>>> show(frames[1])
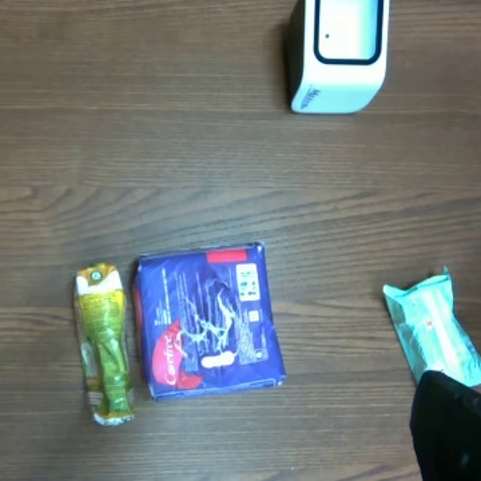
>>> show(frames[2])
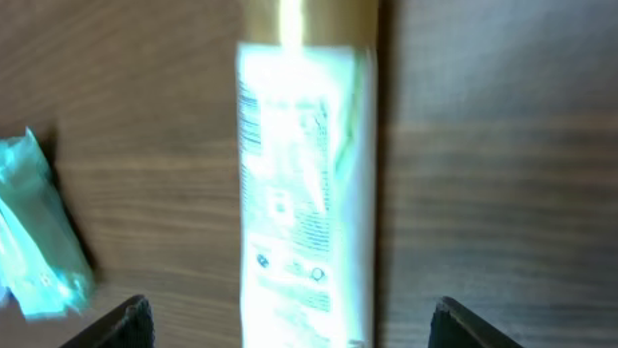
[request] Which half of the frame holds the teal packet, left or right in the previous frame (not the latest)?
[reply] right
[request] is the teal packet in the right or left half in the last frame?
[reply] left
